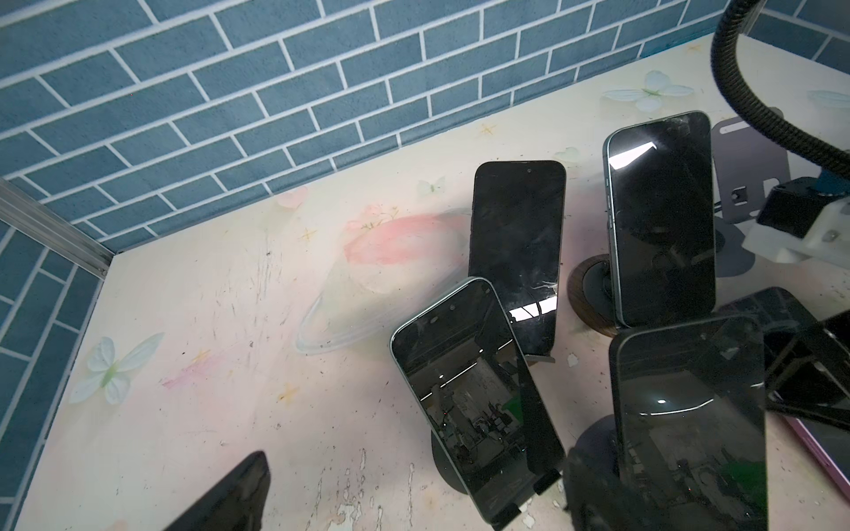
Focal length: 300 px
For someone facing the lens head-on, which arm, left or right, would have to reach across their body to touch the phone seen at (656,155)? -> Right.
If this photo were rotated 90 degrees clockwise, would the dark round stand seen at (589,282) end up nearer the bottom or top? -> Bottom.
Were the phone dragged directly away from the gripper, would it drift left or right in this view? -> Right.
